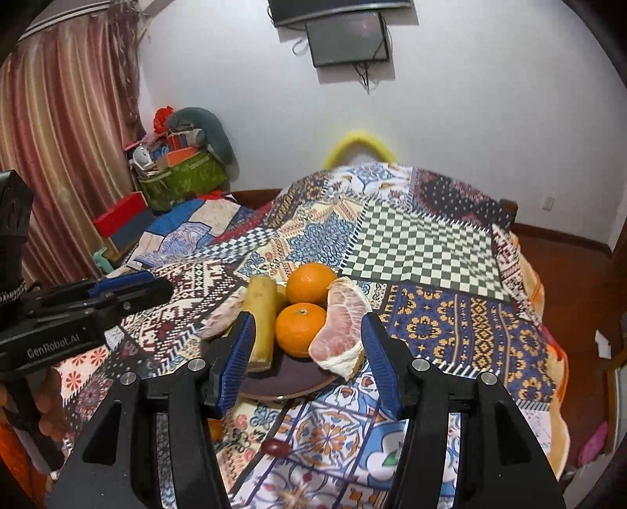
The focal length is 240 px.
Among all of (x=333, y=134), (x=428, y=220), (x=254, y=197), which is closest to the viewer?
(x=428, y=220)

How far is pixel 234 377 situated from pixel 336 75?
1400 mm

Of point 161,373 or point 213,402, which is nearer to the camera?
point 213,402

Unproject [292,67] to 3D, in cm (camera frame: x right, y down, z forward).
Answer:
(-7.6, -108.5, 104.8)

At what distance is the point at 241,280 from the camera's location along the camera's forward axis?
1.280 ft

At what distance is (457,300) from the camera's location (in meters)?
0.276

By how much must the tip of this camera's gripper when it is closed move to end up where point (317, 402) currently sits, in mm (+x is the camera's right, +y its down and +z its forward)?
(10, 100, 75)

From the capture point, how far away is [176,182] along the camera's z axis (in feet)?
4.375

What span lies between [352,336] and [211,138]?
1.633 meters

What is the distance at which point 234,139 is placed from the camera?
1496mm

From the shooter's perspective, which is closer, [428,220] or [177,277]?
[177,277]

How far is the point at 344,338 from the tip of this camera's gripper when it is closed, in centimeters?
10.3

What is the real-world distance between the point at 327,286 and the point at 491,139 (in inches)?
52.15

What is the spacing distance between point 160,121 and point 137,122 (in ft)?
0.785

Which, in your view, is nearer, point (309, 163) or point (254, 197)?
point (254, 197)

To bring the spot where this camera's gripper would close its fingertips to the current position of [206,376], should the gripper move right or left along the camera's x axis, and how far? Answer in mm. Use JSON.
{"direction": "left", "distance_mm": 36}

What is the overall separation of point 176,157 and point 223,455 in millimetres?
1600

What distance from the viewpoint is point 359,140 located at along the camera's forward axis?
1.212m

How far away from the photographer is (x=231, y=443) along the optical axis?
181 mm

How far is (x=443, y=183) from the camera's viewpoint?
0.470m

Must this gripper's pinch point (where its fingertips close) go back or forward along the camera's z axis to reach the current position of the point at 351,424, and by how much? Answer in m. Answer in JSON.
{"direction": "forward", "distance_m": 0.053}

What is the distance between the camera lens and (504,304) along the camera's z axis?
9.91 inches

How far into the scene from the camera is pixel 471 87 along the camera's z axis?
2.506 feet

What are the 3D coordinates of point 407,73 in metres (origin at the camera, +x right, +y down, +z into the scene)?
(0.506, -0.939, 0.867)

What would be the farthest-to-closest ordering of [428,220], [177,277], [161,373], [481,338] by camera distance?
1. [428,220]
2. [177,277]
3. [161,373]
4. [481,338]

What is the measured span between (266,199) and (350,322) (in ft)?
2.609

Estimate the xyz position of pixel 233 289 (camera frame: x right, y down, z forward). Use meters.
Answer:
(-0.116, 0.048, 0.373)
